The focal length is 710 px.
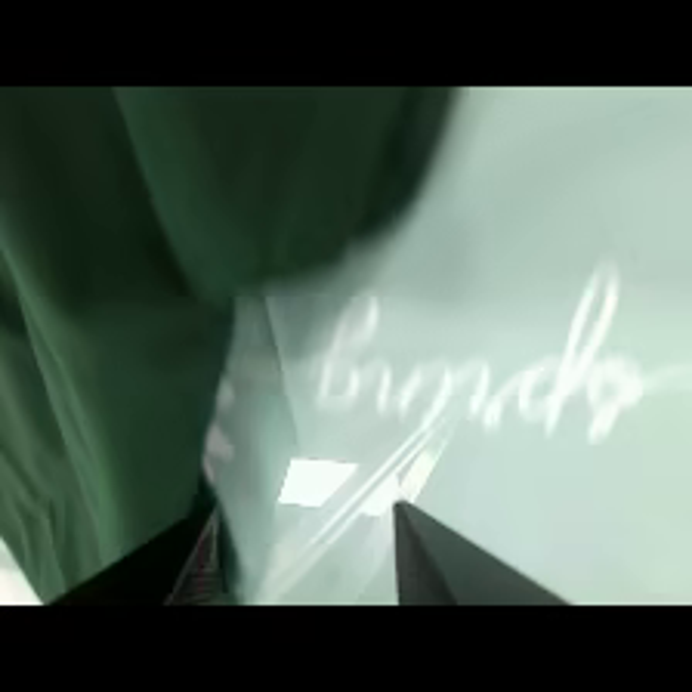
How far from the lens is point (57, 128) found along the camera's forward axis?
0.234 m

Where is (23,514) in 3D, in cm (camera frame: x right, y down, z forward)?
(-15.4, 7.2, 39.5)

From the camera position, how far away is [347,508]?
0.259m

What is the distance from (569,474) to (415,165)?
0.321ft

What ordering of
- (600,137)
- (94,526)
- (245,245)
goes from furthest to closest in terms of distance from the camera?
(94,526)
(245,245)
(600,137)

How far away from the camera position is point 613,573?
21.1 cm

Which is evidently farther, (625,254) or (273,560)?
(273,560)

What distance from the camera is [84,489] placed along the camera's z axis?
0.343 metres

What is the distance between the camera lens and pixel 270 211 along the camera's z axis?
0.728ft

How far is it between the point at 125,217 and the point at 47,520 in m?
0.204

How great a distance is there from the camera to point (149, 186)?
0.784 ft

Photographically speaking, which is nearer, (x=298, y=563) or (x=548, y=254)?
(x=548, y=254)

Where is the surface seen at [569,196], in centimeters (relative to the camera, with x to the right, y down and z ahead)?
(6.6, -4.6, 17.4)

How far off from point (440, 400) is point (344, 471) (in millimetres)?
51

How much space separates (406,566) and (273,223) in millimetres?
112

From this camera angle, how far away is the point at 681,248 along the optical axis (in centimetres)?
16.6

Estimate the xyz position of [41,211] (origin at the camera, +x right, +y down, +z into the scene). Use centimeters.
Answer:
(-9.0, -6.0, 24.8)

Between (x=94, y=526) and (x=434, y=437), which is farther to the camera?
(x=94, y=526)

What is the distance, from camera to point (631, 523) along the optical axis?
0.658 feet

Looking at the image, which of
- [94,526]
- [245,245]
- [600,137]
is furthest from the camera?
[94,526]

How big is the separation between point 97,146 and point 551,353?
0.521ft

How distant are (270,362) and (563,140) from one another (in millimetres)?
120

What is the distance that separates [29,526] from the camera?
0.397 meters
